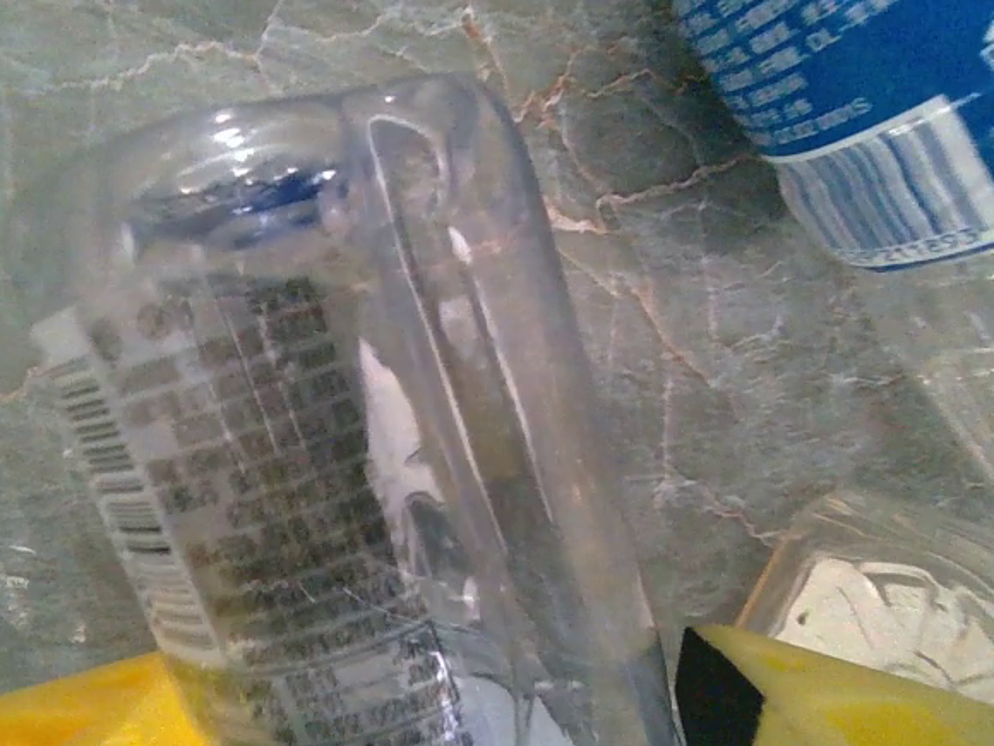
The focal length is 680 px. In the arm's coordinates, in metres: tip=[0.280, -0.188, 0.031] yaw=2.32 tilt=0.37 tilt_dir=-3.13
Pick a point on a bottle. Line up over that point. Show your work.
Bottle: at (862, 95)
Spot straight below the gripper: (415, 599)
Offset right in the image ~ 0.041 m
Offset up in the image ~ 0.071 m
Image right, in the arm's axes = (cos(yaw), sin(yaw)) = (cos(2.32), sin(2.32)) = (-0.681, 0.732)
Image up, in the arm's axes = (-sin(yaw), cos(yaw)) = (-0.732, -0.681)
Move = offset right * image right + offset up * image up = 0.041 * (-0.681, 0.732) + 0.071 * (-0.732, -0.681) = (-0.080, -0.018) m
Target = tip + move = (0.280, -0.188) + (-0.080, -0.018) = (0.200, -0.206) m
Distance to move = sqrt((-0.080)**2 + (-0.018)**2) = 0.082 m
Lined up before the move (within 0.02 m)? 0.082 >= 0.02, so no
